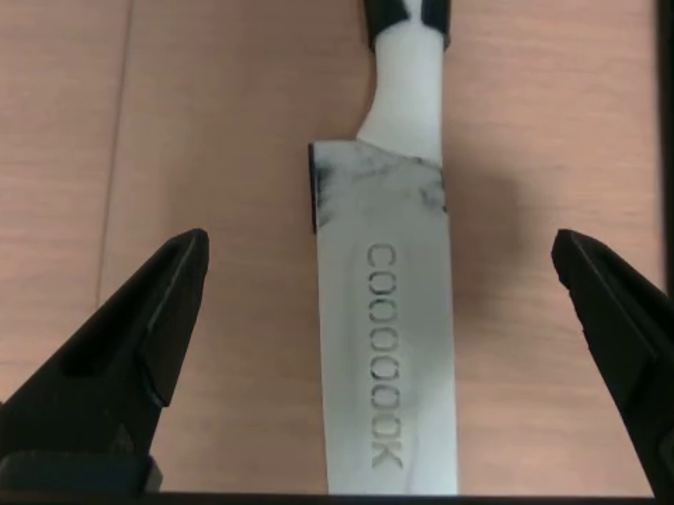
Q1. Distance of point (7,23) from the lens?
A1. 167mm

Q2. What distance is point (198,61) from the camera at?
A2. 165mm

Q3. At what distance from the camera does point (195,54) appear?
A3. 165mm

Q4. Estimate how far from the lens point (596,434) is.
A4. 147mm

